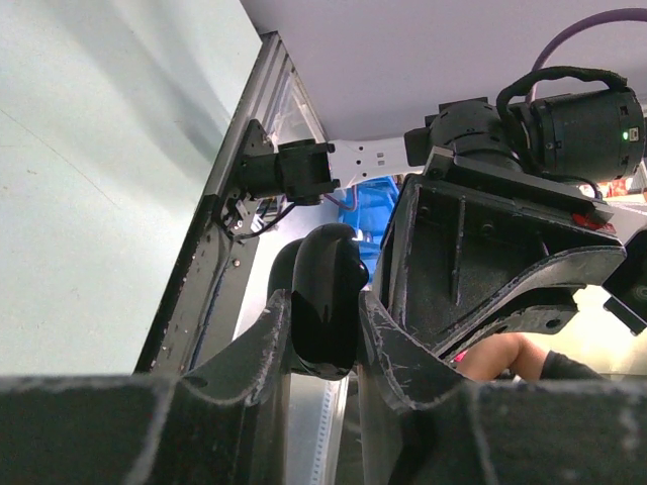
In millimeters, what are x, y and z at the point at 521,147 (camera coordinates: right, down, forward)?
(121, -58, 262)

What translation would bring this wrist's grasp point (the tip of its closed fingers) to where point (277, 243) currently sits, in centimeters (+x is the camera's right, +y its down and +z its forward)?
(-7.9, -1.8, 59.1)

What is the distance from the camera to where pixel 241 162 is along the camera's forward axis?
0.635m

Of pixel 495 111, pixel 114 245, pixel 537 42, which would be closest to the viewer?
pixel 495 111

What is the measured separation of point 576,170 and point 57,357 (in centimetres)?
42.3

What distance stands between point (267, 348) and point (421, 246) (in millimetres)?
105

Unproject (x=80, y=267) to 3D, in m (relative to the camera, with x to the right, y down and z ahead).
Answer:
(-0.224, 0.023, 0.403)

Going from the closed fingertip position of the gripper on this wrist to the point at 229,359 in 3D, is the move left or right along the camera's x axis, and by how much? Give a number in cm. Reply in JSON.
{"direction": "left", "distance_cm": 2.0}

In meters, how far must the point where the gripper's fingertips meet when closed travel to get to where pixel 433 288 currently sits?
0.044

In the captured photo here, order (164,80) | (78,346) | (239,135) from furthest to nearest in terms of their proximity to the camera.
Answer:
(239,135) > (164,80) > (78,346)

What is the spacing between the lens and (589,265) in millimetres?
190

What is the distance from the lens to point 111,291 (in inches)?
17.06

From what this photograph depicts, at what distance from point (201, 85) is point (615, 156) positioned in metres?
0.504

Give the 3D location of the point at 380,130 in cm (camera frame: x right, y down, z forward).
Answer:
(12.5, -24.3, 94.7)

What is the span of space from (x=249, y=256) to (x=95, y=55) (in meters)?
0.321

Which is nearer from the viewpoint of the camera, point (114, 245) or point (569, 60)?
point (114, 245)

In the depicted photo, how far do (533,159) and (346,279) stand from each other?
7.00 inches

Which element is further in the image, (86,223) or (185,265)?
(185,265)

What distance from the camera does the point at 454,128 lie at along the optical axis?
26.2 cm

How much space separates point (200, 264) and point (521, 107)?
1.366 ft

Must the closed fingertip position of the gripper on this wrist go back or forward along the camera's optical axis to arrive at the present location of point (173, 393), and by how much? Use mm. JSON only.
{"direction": "back", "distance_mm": 115}

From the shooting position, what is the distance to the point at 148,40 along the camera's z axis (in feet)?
1.650

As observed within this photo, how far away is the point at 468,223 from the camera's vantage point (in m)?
0.190

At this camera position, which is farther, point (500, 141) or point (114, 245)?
point (114, 245)

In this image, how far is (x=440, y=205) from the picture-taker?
0.187 m

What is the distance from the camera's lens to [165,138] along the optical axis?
20.41 inches

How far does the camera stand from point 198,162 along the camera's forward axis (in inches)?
22.45
